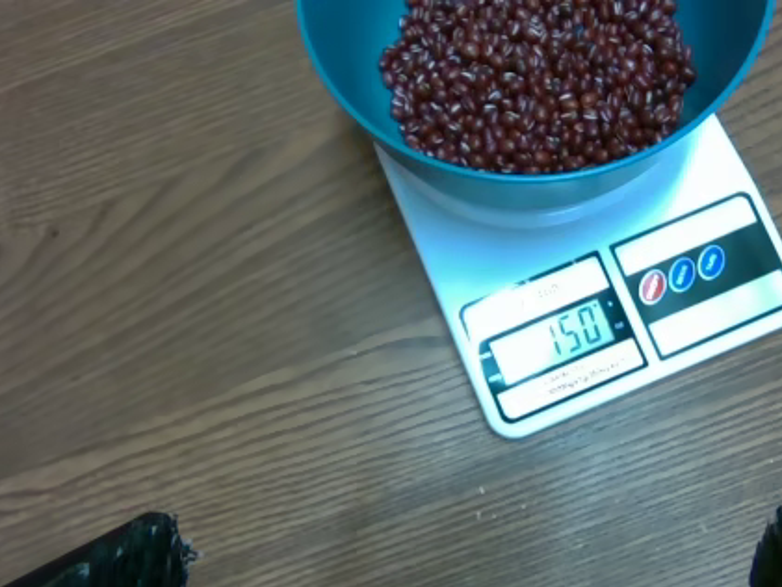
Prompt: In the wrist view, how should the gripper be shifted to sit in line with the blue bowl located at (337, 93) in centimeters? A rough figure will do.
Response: 5 centimetres left, 6 centimetres up

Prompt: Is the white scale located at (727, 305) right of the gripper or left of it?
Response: right

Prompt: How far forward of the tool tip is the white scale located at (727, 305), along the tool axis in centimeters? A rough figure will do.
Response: 17 centimetres

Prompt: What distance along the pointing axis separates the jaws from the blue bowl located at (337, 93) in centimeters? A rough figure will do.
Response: 14 centimetres

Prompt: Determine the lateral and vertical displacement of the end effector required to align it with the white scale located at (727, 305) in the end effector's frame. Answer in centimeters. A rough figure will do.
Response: 11 centimetres right, 3 centimetres down

